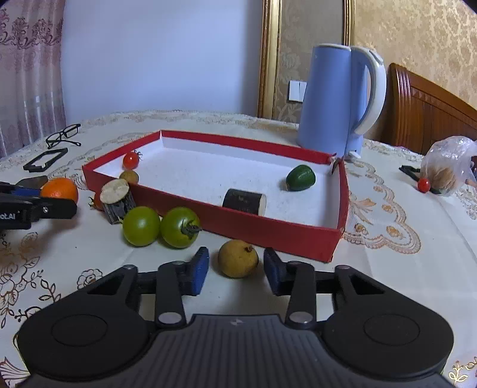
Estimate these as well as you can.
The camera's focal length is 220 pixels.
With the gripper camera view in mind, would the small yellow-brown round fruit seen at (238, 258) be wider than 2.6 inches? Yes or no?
No.

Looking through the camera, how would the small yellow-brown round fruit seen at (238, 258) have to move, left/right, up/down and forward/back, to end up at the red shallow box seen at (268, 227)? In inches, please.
1.0 inches right; 0.7 inches up; 1.0 inches forward.

